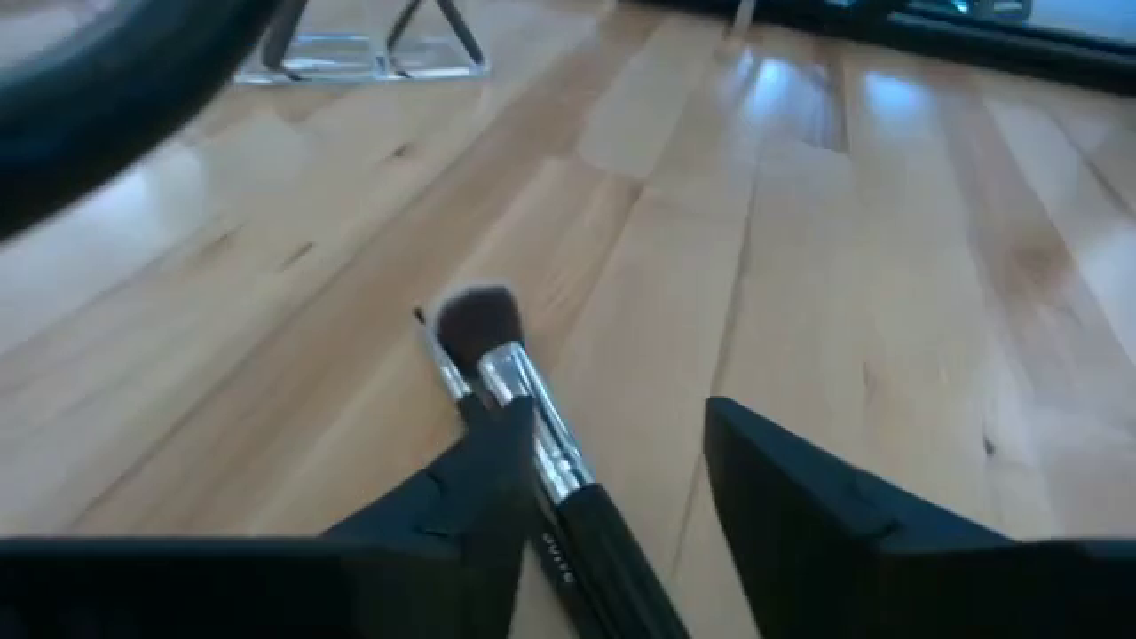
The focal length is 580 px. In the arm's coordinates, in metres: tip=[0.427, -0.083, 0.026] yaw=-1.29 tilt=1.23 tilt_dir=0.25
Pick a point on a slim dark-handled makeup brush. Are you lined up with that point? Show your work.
Slim dark-handled makeup brush: at (480, 318)
Going straight down, the gripper lands at: (610, 491)
Gap right in the picture ≈ -0.034 m
Gap up in the picture ≈ 0.051 m
Picture right, in the arm's axes = (cos(yaw), sin(yaw)) = (cos(-1.29), sin(-1.29)) = (0.277, -0.961)
Picture up, in the arm's axes = (-sin(yaw), cos(yaw)) = (0.961, 0.277)
Move = gap right * picture right + gap up * picture up = -0.034 * (0.277, -0.961) + 0.051 * (0.961, 0.277) = (0.040, 0.047) m
Target = tip + move = (0.427, -0.083) + (0.040, 0.047) = (0.467, -0.036) m
Length of the move = sqrt(0.040^2 + 0.047^2) = 0.062 m
Lined up (within 0.02 m)? 0.062 >= 0.02, so no
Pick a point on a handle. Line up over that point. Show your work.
Handle: at (622, 583)
Going straight down, the gripper lands at: (610, 491)
Gap right in the picture ≈ 0.002 m
Gap up in the picture ≈ -0.019 m
Picture right, in the arm's axes = (cos(yaw), sin(yaw)) = (cos(-1.29), sin(-1.29)) = (0.277, -0.961)
Picture up, in the arm's axes = (-sin(yaw), cos(yaw)) = (0.961, 0.277)
Move = gap right * picture right + gap up * picture up = 0.002 * (0.277, -0.961) + (-0.019) * (0.961, 0.277) = (-0.018, -0.007) m
Target = tip + move = (0.427, -0.083) + (-0.018, -0.007) = (0.409, -0.090) m
Length of the move = sqrt((-0.018)^2 + (-0.007)^2) = 0.019 m
Lined up before the move (within 0.02 m)? 0.019 < 0.02, so yes
